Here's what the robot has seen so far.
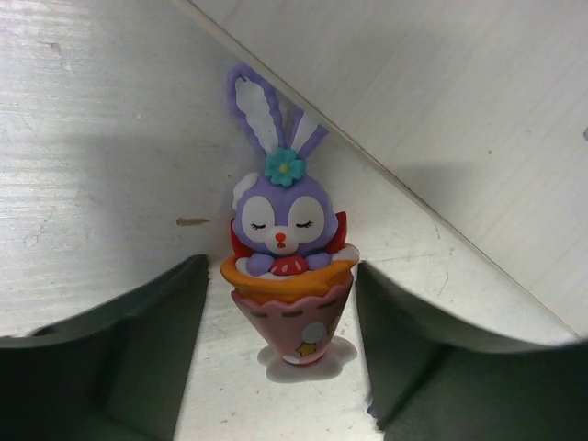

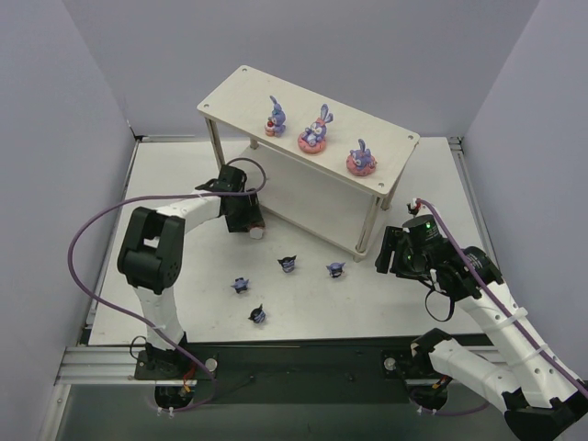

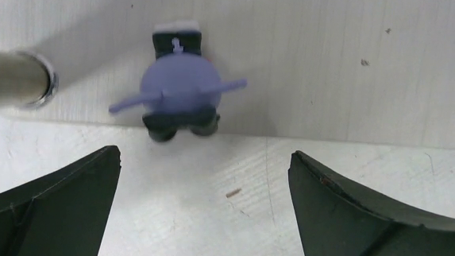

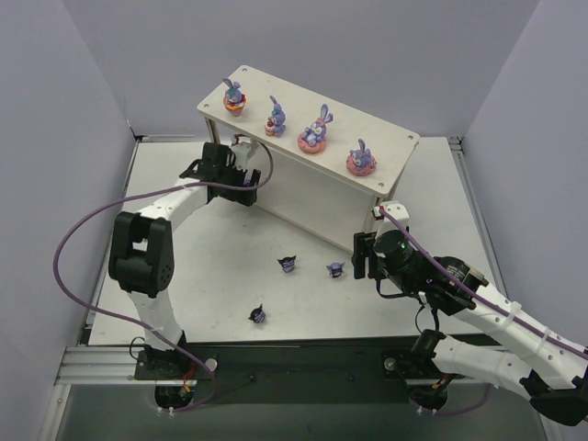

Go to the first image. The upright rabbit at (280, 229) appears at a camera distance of 5 inches.
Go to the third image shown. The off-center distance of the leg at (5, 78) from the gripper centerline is 3 inches to the left.
